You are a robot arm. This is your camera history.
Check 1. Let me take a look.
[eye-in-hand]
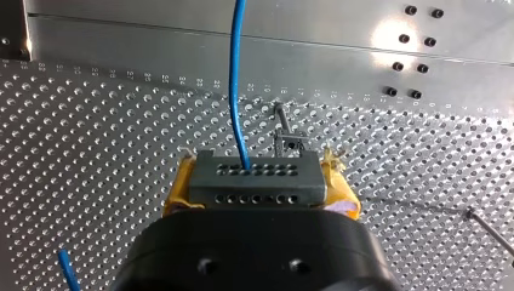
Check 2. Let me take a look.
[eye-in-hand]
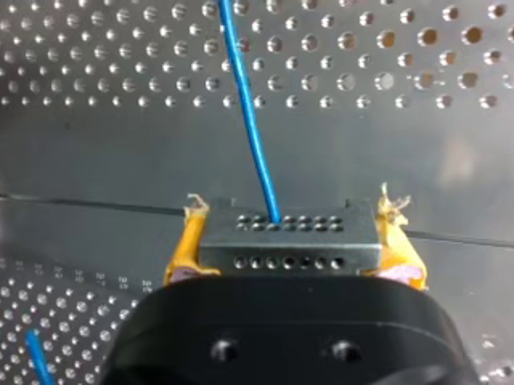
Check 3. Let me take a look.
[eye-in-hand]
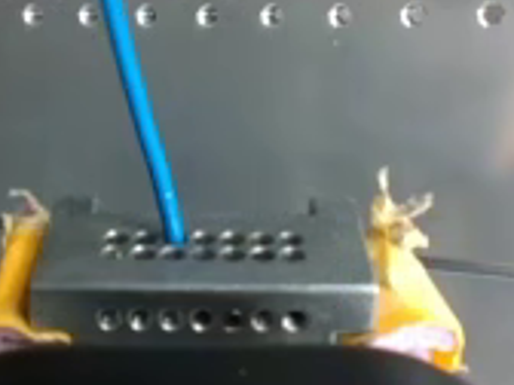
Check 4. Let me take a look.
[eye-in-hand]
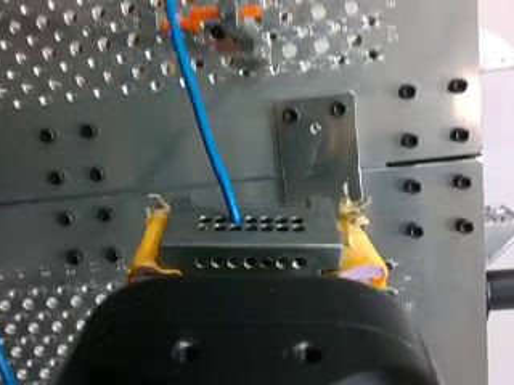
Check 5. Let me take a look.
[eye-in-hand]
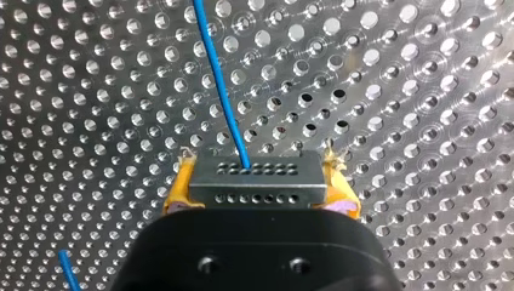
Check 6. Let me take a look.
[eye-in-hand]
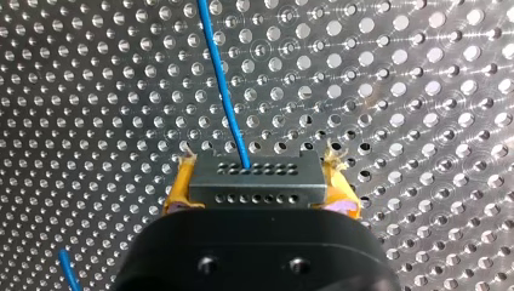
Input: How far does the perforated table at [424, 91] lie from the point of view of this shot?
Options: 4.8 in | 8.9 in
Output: 8.9 in
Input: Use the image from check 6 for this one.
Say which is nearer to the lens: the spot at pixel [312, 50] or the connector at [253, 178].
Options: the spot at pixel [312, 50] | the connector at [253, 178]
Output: the connector at [253, 178]
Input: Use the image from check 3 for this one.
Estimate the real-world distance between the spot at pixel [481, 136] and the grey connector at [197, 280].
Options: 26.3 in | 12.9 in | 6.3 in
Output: 6.3 in
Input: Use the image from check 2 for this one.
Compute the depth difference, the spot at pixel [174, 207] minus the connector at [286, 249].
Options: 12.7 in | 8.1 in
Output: 8.1 in
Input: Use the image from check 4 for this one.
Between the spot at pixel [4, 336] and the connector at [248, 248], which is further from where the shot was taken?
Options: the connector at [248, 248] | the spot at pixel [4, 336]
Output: the spot at pixel [4, 336]
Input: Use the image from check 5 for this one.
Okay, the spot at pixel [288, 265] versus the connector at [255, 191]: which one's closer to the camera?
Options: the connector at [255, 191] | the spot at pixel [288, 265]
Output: the spot at pixel [288, 265]
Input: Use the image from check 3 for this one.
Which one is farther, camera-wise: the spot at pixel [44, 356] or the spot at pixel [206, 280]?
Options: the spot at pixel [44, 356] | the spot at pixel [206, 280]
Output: the spot at pixel [206, 280]
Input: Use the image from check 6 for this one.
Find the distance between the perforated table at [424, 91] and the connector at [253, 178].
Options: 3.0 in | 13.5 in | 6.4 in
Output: 6.4 in
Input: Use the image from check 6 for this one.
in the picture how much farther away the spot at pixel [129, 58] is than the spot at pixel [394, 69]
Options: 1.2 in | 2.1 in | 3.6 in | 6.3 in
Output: 2.1 in
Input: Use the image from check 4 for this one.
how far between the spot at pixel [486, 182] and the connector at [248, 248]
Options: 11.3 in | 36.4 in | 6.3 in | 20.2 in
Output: 11.3 in
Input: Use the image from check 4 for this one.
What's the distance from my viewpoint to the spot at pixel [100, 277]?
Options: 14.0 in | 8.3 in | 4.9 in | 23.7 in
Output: 14.0 in
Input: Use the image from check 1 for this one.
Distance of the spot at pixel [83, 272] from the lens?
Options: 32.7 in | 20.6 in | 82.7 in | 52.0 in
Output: 20.6 in
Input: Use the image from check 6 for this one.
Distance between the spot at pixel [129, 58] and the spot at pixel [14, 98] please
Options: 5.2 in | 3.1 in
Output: 5.2 in
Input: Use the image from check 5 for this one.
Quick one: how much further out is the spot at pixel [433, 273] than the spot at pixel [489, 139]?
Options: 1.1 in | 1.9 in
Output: 1.9 in
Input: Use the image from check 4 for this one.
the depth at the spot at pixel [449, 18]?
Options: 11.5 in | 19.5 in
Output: 11.5 in
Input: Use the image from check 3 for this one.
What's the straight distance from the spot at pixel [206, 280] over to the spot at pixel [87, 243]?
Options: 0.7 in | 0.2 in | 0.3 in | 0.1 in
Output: 0.7 in
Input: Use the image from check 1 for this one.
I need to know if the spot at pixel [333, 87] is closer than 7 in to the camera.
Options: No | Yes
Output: No
